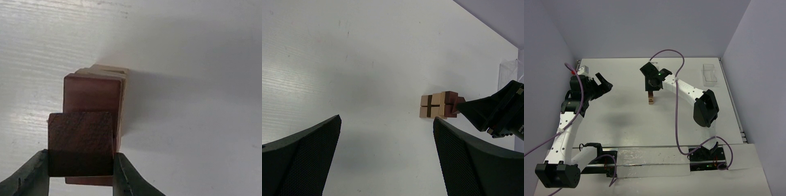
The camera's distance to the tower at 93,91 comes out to 0.16 m.
